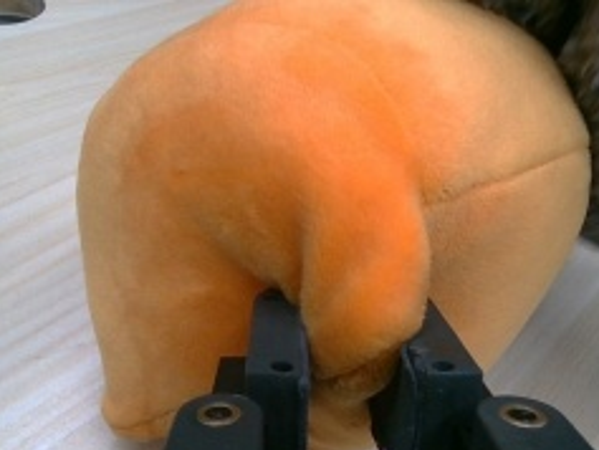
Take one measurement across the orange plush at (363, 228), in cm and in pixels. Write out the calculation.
Physical size ≈ 10.7 cm
Edges: (82, 228), (577, 228)
Size in pixels = 577 - 82 = 495 px
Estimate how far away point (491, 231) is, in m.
0.11
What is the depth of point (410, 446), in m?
0.08
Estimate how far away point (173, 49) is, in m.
0.09
